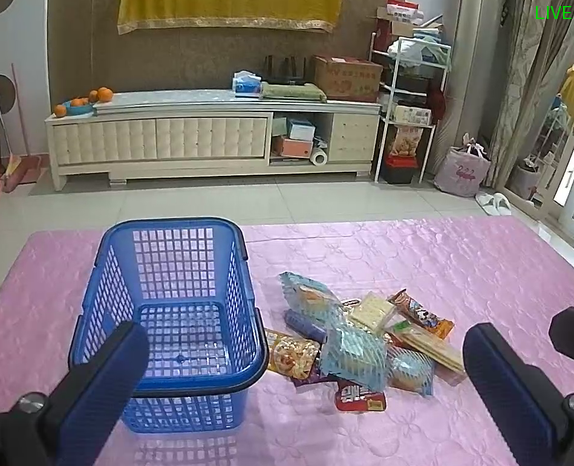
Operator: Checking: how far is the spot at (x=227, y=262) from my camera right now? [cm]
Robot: 50 cm
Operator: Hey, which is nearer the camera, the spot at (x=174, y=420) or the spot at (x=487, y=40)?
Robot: the spot at (x=174, y=420)
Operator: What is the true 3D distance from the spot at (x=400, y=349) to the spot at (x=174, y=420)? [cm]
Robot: 29 cm
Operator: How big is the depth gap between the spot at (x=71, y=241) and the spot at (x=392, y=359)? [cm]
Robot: 18 cm
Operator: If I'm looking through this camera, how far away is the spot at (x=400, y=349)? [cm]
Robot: 45 cm
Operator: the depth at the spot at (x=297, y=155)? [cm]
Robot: 190 cm
